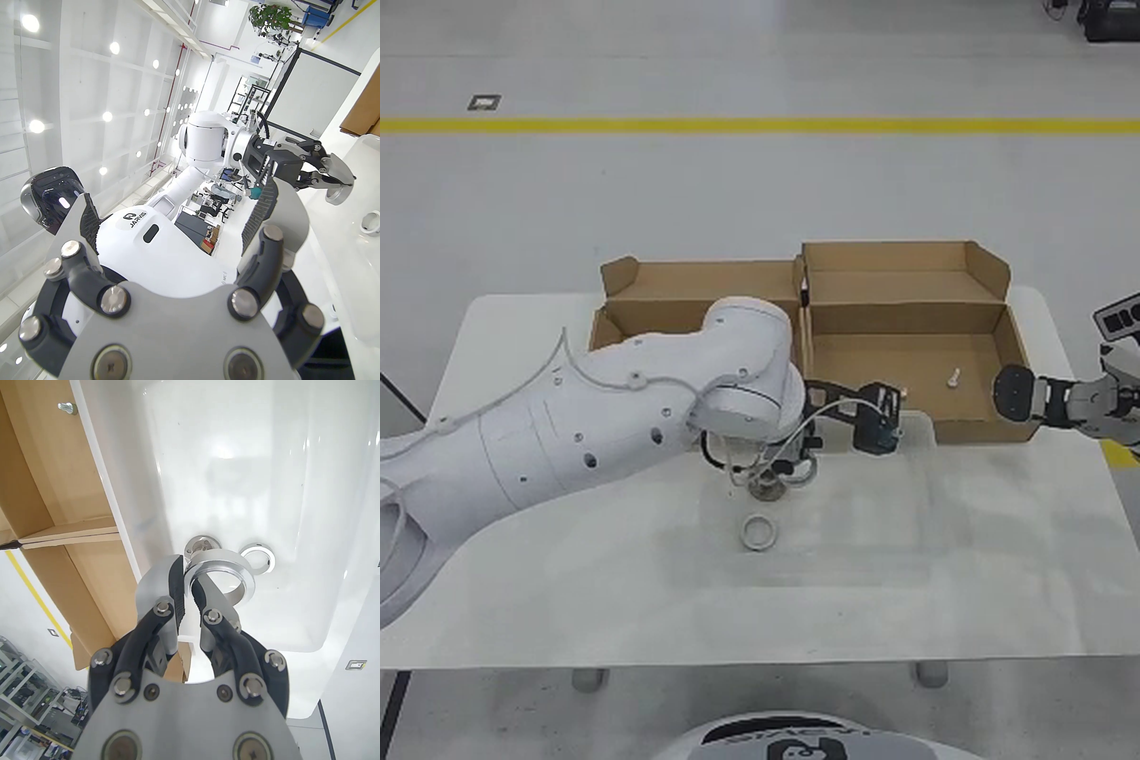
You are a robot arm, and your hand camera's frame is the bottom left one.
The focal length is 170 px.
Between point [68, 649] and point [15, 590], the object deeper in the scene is point [68, 649].
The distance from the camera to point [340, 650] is 299mm.
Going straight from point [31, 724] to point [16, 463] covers 4463mm.
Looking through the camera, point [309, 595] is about 254mm away.
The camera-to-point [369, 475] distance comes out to 168mm.
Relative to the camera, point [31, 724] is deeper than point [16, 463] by 2352mm.
